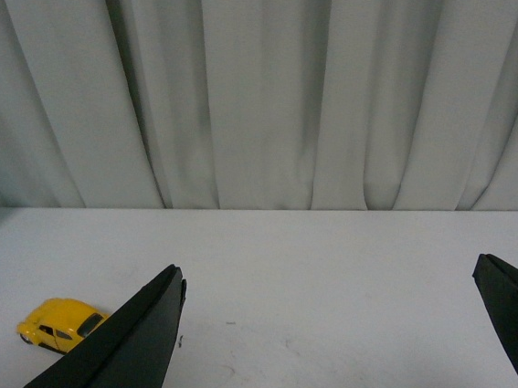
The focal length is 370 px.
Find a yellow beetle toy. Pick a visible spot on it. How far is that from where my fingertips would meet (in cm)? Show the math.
Where the fingertips would meet: at (313, 267), depth ≈ 10.0 cm
Yellow beetle toy: at (58, 323), depth ≈ 35.6 cm
Ahead = object depth − fingertip depth = 35.6 − 10.0 = 25.6 cm
Right of the fingertips ≈ -23.1 cm
Down from the fingertips ≈ 11.4 cm
Straight-line distance = √(ahead² + right² + down²) = √(25.6² + (-23.1)² + 11.4²) = 36.3 cm
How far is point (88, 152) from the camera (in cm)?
53.1
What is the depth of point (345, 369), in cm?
35.7
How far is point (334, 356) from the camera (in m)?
0.370
